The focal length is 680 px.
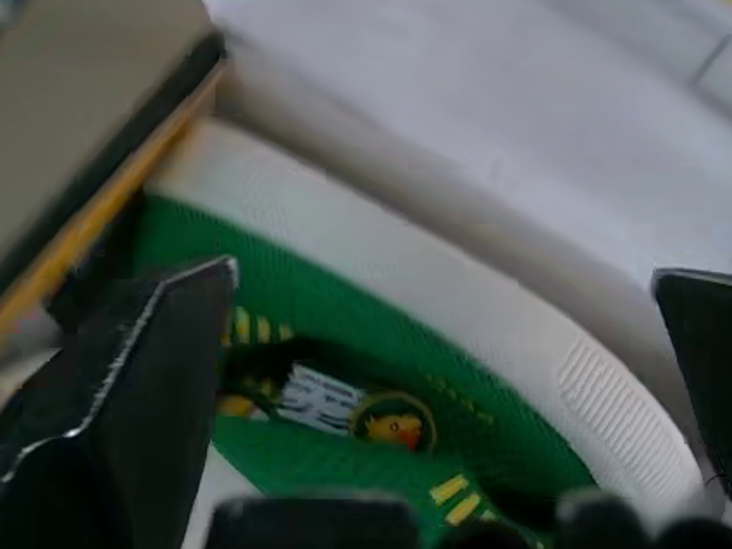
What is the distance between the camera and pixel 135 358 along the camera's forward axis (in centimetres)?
6.6

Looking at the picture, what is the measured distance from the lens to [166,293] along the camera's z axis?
0.074m

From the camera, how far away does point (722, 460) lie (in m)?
0.081

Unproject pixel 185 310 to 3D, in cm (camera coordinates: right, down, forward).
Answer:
(-2.1, 0.4, 7.9)

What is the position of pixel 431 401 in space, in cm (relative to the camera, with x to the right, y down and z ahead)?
(1.6, 3.1, 16.8)

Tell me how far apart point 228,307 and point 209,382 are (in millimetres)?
13

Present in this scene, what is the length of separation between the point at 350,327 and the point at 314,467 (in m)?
0.034

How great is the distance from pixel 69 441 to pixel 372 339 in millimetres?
110

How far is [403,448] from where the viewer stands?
16.0 cm

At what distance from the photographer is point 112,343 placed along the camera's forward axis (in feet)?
0.221

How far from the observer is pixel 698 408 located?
0.087m

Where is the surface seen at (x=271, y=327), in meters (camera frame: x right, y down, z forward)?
(-0.023, 0.013, 0.167)

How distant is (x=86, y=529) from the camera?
0.063 metres

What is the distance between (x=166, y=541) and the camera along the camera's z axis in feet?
0.235

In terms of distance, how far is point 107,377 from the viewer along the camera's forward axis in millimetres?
63
